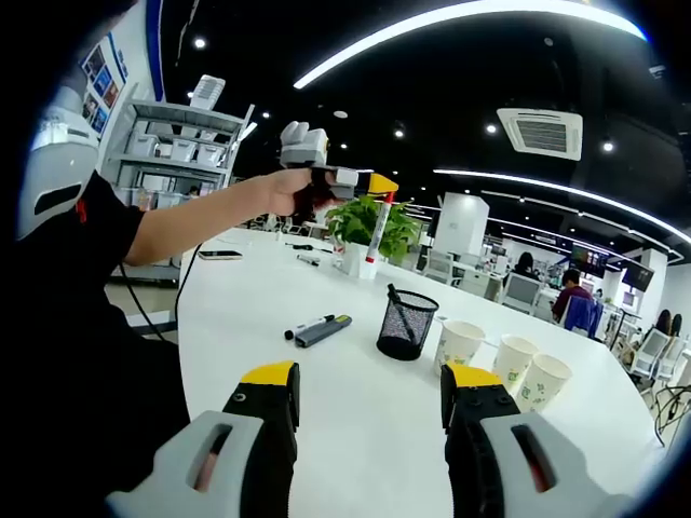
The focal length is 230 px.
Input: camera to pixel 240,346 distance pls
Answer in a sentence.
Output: The camera is separated from pixel 240,346 by 271mm.
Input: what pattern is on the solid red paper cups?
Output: they're white, with small green prints
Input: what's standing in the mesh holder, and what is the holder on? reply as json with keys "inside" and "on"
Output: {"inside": "a black pen", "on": "the table"}
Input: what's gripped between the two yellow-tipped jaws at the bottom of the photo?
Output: nothing, they're open and empty
